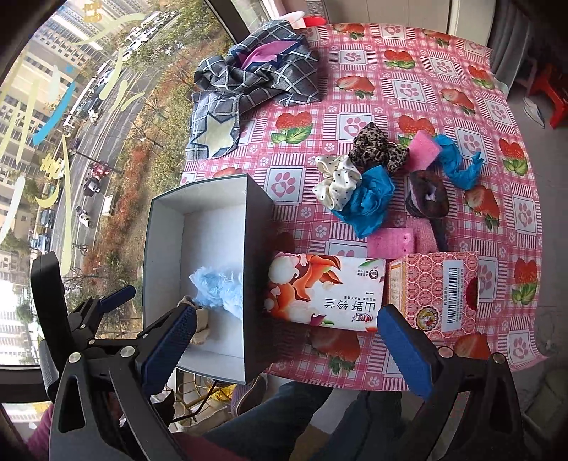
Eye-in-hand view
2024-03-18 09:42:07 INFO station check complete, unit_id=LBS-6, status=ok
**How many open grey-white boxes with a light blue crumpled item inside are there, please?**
There is one such box.

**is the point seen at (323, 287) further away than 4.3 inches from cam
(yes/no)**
Yes

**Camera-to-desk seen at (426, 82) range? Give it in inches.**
12.2 inches

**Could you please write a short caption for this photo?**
Gripper above a cluttered strawberry-print tablecloth

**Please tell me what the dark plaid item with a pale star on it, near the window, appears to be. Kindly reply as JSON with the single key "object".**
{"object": "crumpled plaid cloth"}

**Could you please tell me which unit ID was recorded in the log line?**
The recorded unit ID is LBS-6.

